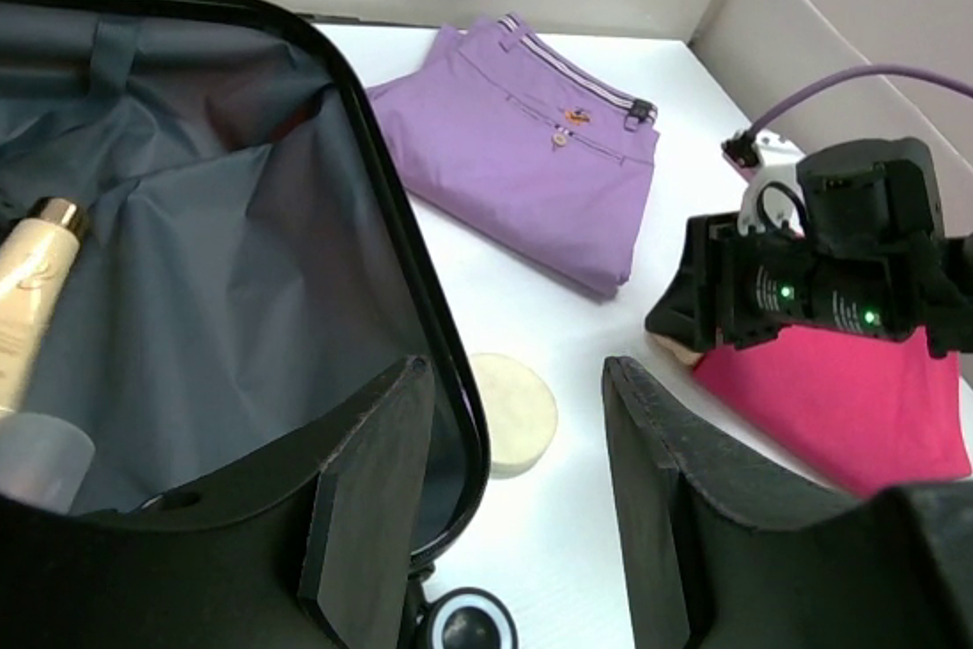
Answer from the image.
If the cream tube were knocked straight sideways toward the farther of the photo's left and right edges, which edge would it head for, left or right?

right

Were the photo printed and hung upside down on a wall, which of the black-and-white wheel or the cream tube would be seen nearer the floor?

the cream tube

Relative to the cream tube, is the camera's pointing error a rightward one?

yes

